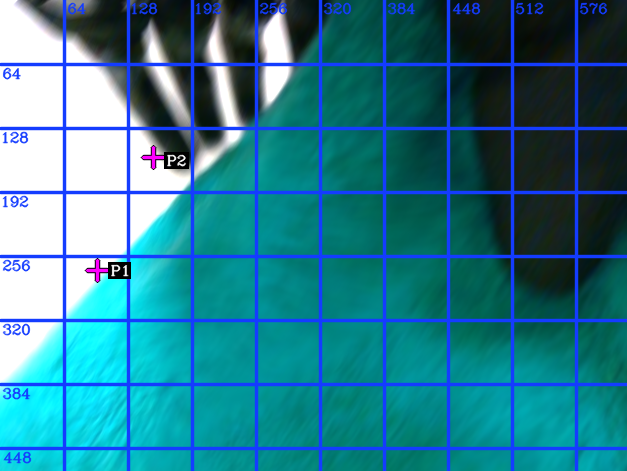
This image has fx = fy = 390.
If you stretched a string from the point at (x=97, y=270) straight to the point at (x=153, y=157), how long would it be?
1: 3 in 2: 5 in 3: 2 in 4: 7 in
4
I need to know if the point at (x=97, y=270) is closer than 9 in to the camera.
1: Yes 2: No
2
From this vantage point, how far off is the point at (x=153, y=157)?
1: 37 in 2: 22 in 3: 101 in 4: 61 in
2
